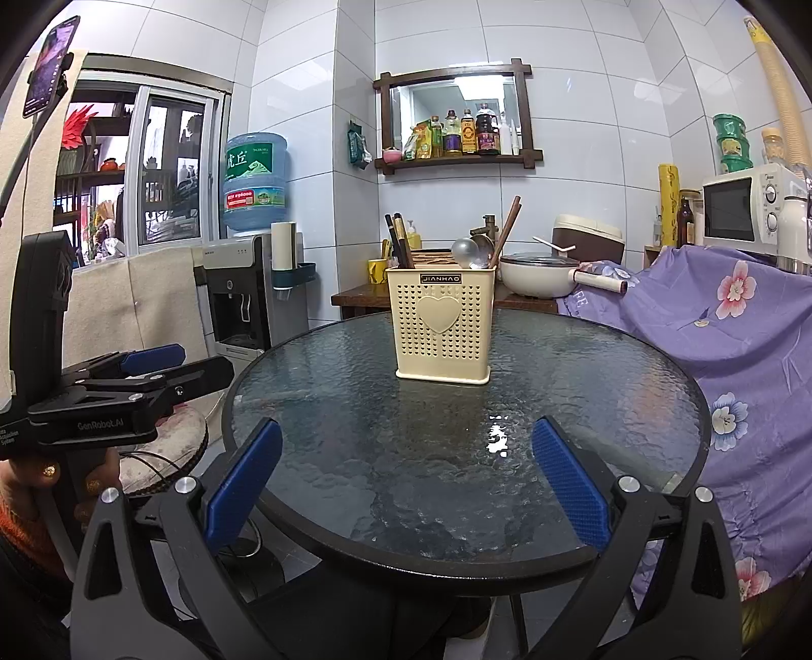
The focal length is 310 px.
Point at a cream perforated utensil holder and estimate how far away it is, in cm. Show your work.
Pixel: (441, 305)
Edges: (393, 321), (491, 326)
Size in the image = √((491 − 393)² + (326 − 321)²) = 98 px
Real size ≈ 13.3 cm
Distance = focal length × real size ÷ size in the image = 310 × 13.3 ÷ 98 = 42.1 cm
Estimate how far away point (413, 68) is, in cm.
119.5
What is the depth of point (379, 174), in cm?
143.2
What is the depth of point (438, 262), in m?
1.008
